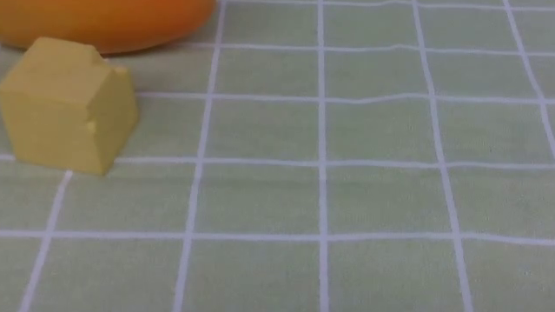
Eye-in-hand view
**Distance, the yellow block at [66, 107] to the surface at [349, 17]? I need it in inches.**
About 6.2 in, straight-line.

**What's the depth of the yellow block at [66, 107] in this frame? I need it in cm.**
29.1 cm, roughly.

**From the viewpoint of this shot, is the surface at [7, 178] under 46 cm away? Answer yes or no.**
Yes.

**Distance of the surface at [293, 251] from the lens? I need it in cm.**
I'd say 28.5 cm.

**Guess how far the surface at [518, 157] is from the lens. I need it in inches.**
I'd say 12.5 in.

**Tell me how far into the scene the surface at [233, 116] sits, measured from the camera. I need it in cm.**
33.8 cm or so.

